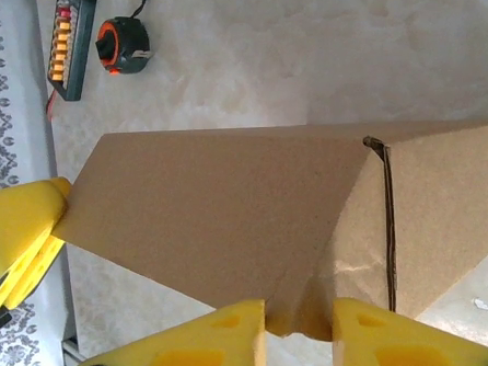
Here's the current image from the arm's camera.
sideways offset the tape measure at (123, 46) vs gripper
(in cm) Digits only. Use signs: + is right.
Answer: -17.0
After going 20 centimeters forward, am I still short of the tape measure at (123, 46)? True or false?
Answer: True
